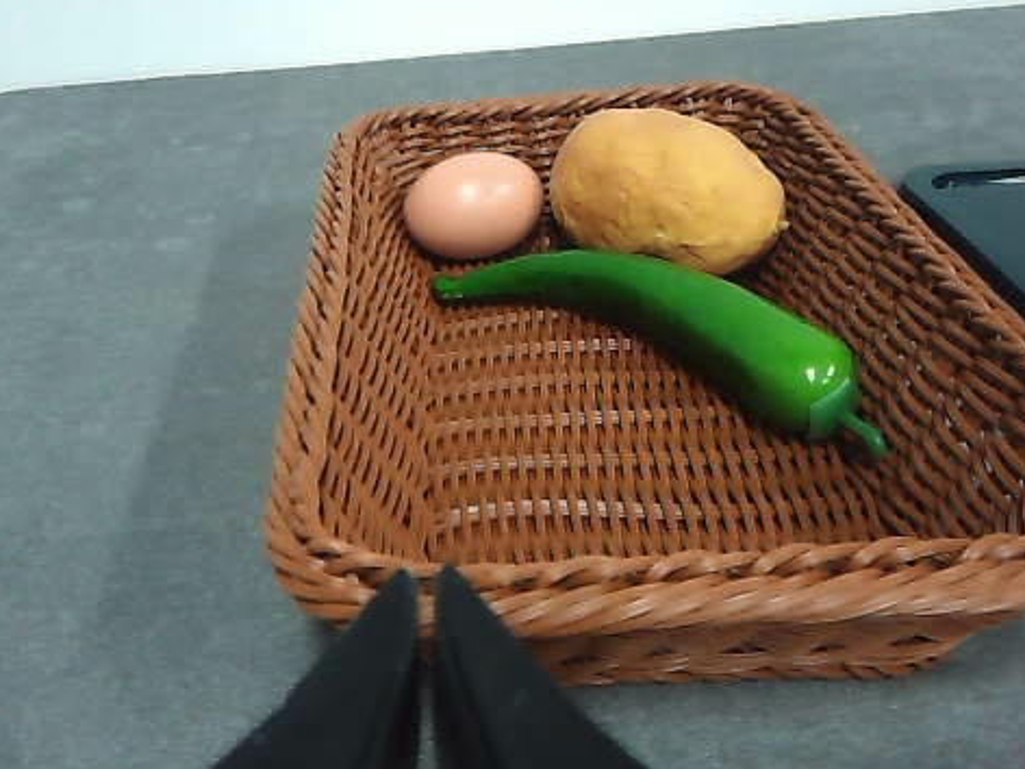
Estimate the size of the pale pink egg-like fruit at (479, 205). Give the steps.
Real size ≈ 5.6 cm
Edge pixels: (405, 205), (541, 205)
Size in the image = 541 - 405 = 136 px
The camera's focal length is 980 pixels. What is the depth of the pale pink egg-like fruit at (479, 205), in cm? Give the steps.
Distance = focal length * real size / size in the image = 980 * 5.6 / 136 = 40.4 cm
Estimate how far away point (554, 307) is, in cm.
37.7
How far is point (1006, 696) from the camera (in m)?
0.239
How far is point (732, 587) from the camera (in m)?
0.193
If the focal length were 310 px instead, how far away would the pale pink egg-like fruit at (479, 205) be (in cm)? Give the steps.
Distance = focal length * real size / size in the image = 310 * 5.6 / 136 = 12.8 cm
